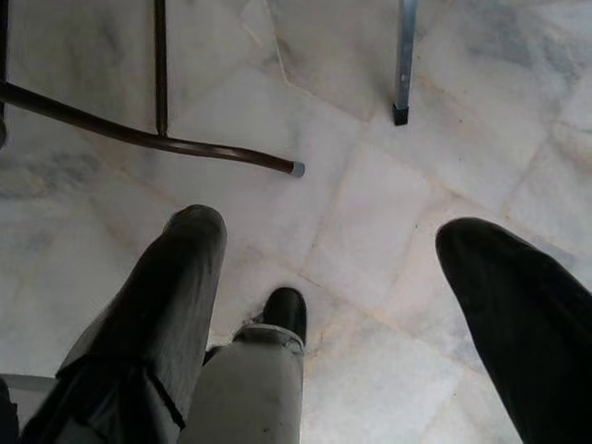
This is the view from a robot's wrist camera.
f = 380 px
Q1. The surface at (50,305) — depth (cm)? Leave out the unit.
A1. 65.1

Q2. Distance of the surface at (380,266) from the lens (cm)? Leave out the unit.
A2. 60.4

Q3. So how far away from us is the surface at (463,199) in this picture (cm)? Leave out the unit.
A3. 60.6

